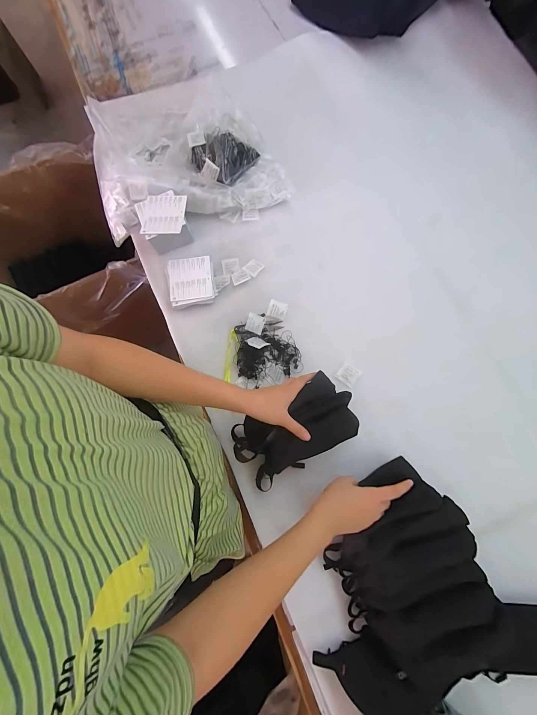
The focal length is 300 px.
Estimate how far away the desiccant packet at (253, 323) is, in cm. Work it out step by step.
Endpoints: (259, 314), (252, 333)
Physical size ≈ 4.1 cm
Size in the image = √((259 − 252)² + (333 − 314)²) = 20 px
Distance = focal length × physical size / size in the image = 300 × 4.1 / 20 = 61.5 cm
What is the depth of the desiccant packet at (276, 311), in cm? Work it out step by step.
Endpoints: (274, 299), (267, 319)
Physical size ≈ 4.7 cm
Size in the image = √((274 − 267)² + (319 − 299)²) = 21 px
Distance = focal length × physical size / size in the image = 300 × 4.7 / 21 = 67.1 cm
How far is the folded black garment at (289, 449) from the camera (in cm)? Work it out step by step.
Endpoints: (238, 461), (350, 392)
Physical size ≈ 22.8 cm
Size in the image = √((350 − 238)² + (461 − 392)²) = 132 px
Distance = focal length × physical size / size in the image = 300 × 22.8 / 132 = 51.8 cm
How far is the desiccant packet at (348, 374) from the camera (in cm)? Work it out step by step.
Endpoints: (339, 369), (356, 381)
Physical size ≈ 4.4 cm
Size in the image = √((356 − 339)² + (381 − 369)²) = 21 px
Distance = focal length × physical size / size in the image = 300 × 4.4 / 21 = 62.9 cm
